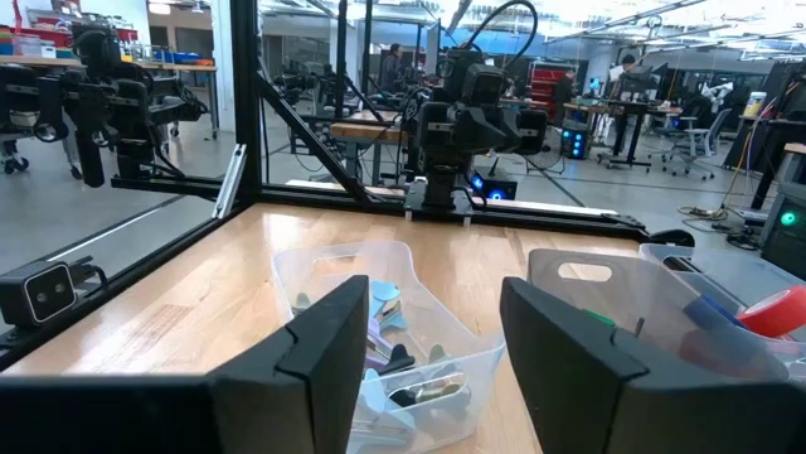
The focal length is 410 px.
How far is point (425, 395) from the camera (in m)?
0.284
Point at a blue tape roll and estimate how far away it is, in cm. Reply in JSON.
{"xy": [709, 315], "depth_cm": 34.6}
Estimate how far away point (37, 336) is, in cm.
36.1
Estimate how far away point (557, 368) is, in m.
0.076
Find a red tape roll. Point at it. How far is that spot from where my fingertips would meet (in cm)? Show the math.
Where the fingertips would meet: pixel (440, 297), depth ≈ 10.9 cm
Red tape roll: pixel (773, 317), depth ≈ 42.4 cm
Forward = object depth - fingertip depth = 42.4 - 10.9 = 31.5 cm
Right of the fingertips ≈ 37.9 cm
Down from the fingertips ≈ 7.5 cm
Distance = √(forward² + right² + down²) = √(31.5² + 37.9² + 7.5²) = 49.8 cm
